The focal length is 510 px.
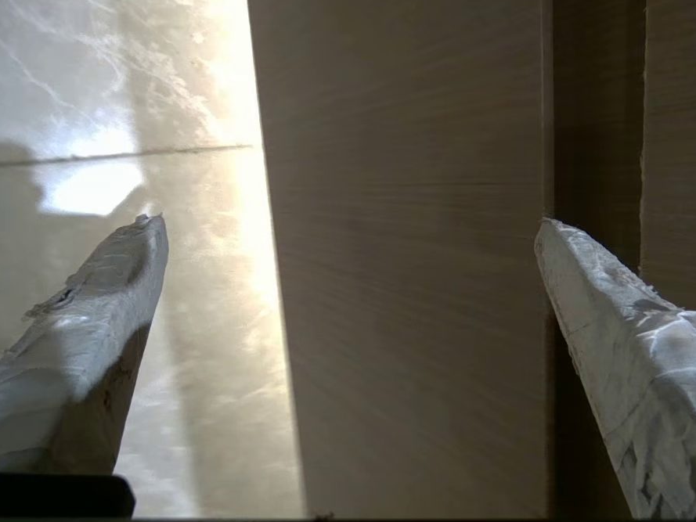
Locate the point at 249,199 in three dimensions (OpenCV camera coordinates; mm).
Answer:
(-110, -68, 553)

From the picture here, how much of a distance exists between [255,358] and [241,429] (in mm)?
88

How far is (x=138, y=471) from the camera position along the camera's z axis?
1.758 ft

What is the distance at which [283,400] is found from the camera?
0.62 metres

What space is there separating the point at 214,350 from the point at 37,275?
195mm

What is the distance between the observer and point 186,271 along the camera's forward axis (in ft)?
1.74

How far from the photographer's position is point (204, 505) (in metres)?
0.58

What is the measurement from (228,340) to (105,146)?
0.24 meters

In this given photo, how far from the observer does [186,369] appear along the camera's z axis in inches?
21.40

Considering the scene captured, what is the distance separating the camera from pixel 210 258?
0.54 metres

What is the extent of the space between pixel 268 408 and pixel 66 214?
0.32m

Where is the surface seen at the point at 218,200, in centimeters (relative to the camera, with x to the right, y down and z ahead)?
(-13.9, -6.5, 53.6)

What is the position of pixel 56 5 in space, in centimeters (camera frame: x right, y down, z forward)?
(-26.5, -23.2, 44.0)

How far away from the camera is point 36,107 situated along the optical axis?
17.37 inches

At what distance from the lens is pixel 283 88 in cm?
33.3

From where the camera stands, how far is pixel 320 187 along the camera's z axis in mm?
311

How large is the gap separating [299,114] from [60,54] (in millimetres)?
283

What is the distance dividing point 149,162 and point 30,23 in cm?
15.6
